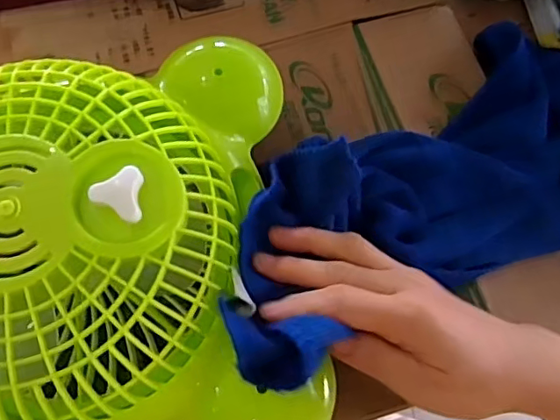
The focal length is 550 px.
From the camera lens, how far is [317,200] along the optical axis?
0.329 meters

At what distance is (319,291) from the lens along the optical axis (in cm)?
29.9

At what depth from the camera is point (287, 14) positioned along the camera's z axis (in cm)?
45.7

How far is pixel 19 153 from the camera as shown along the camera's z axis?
0.830 feet

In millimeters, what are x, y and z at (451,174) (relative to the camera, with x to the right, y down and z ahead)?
(116, -26, 383)

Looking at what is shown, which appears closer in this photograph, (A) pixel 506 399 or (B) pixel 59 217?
(B) pixel 59 217

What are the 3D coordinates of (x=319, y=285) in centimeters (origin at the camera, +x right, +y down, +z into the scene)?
(2.1, 3.9, 30.6)

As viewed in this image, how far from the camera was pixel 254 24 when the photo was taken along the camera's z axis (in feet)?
1.481

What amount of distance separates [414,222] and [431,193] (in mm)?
26

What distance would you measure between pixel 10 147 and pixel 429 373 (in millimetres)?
236

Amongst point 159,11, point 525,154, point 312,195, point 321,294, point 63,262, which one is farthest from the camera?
point 159,11

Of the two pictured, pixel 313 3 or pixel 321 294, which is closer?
pixel 321 294

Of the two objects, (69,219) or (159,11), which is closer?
(69,219)

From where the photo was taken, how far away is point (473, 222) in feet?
1.254

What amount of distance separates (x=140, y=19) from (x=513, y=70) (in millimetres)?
304

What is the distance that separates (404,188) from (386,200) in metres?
0.016

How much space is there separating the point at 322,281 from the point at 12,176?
0.167 m

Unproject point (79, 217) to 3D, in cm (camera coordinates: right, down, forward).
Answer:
(-9.3, 0.3, 25.0)

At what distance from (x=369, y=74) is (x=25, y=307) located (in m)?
0.306

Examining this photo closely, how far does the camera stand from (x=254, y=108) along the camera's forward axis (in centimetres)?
36.5

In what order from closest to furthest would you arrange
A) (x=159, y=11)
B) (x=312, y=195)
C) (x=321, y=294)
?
(x=321, y=294) → (x=312, y=195) → (x=159, y=11)

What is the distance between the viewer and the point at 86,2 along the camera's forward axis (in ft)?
1.521

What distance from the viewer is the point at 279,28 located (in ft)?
1.478
